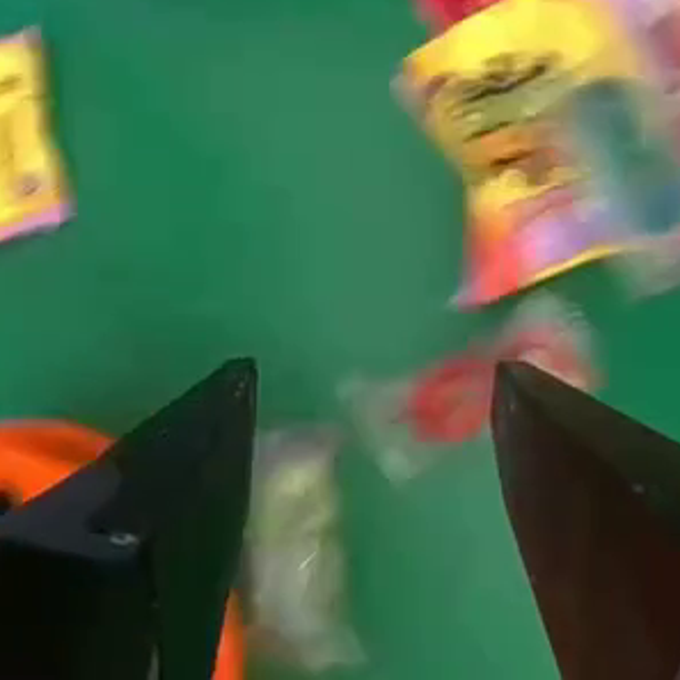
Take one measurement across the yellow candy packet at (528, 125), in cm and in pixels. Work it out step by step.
Physical size ≈ 7.6 cm
Opposite edges: (496, 5), (567, 268)
Apparent size = √((567 − 496)² + (268 − 5)²) = 272 px
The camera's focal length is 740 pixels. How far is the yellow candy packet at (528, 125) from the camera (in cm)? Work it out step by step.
Distance from the camera = focal length × physical size / apparent size = 740 × 7.6 / 272 = 20.7 cm
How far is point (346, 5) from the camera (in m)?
0.24
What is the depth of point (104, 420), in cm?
27.5
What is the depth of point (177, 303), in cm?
26.3
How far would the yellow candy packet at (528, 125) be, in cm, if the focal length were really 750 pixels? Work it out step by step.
Distance from the camera = focal length × physical size / apparent size = 750 × 7.6 / 272 = 21.0 cm
